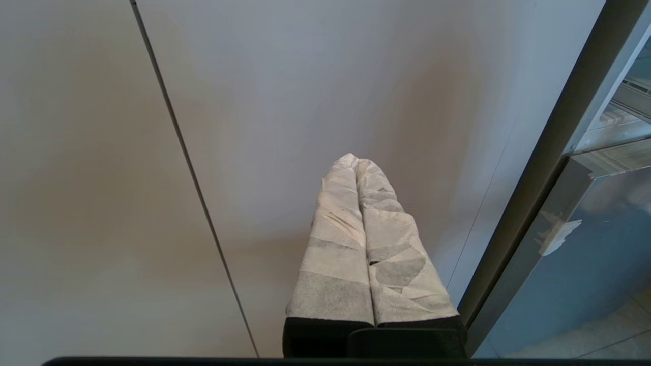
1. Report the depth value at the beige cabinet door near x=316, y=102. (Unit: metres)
Somewhere near 0.375m.
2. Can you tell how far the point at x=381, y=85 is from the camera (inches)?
It's 15.2in away.
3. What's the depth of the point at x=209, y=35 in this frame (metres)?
Its depth is about 0.300m.
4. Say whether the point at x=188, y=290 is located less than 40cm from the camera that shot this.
No
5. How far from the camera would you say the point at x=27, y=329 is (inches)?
18.5in from the camera.
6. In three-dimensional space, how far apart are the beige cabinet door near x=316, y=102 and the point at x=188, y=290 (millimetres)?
About 358mm.
